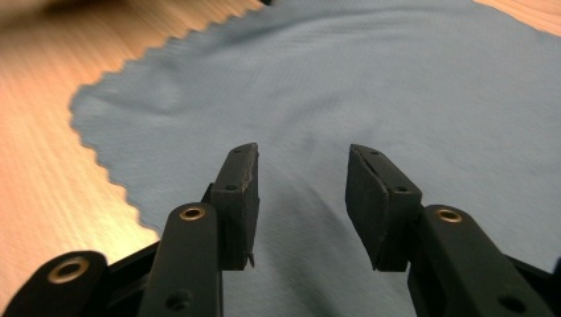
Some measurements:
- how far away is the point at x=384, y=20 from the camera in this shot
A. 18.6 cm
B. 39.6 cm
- A
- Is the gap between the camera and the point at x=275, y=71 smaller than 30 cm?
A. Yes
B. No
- A
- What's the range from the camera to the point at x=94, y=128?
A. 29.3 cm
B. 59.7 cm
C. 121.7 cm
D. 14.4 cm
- D
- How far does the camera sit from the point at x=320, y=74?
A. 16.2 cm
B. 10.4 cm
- A
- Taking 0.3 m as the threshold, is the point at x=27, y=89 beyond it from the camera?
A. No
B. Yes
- A
